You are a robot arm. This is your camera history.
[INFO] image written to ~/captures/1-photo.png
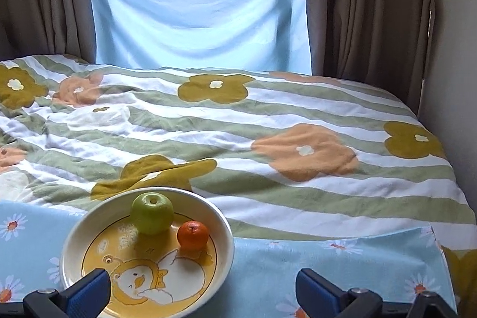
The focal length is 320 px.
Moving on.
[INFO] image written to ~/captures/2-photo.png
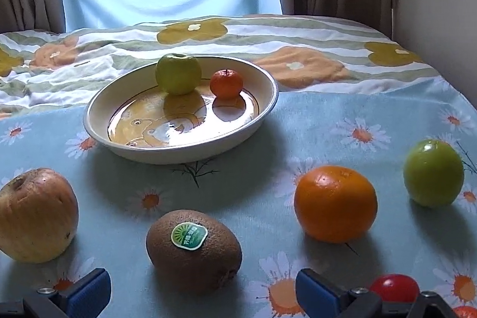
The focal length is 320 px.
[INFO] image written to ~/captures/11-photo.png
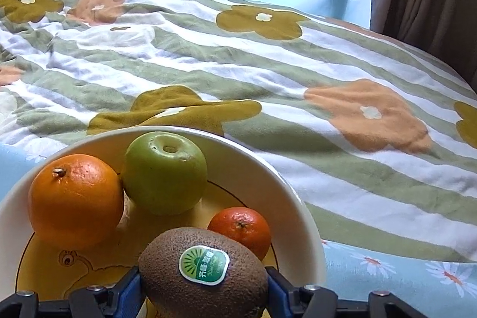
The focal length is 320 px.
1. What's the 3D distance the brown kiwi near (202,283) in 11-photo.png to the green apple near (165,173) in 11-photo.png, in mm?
81 millimetres
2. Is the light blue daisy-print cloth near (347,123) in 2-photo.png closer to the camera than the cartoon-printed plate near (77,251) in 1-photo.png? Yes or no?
yes
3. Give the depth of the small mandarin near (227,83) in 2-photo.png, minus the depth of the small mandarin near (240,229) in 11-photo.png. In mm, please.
161 millimetres
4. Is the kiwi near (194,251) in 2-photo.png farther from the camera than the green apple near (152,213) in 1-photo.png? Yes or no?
no
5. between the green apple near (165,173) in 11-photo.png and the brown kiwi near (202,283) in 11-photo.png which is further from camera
the green apple
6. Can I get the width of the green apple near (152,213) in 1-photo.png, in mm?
54 millimetres
